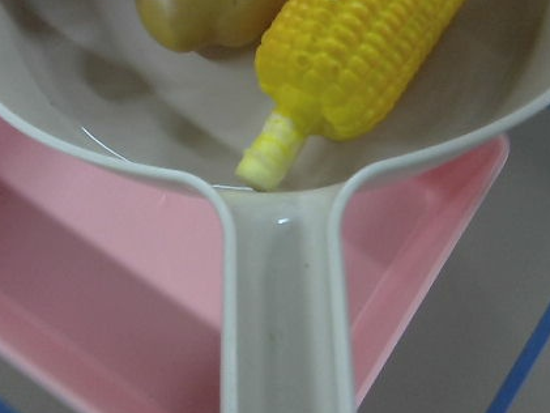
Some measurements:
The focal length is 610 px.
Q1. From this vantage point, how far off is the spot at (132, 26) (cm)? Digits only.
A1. 22.5

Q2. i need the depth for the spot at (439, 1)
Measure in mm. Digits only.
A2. 188

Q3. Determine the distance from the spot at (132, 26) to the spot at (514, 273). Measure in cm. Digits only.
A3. 30.3

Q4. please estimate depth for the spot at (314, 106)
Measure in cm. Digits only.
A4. 18.2

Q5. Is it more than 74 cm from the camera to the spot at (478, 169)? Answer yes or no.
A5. No

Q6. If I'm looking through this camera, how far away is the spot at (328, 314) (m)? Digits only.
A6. 0.137

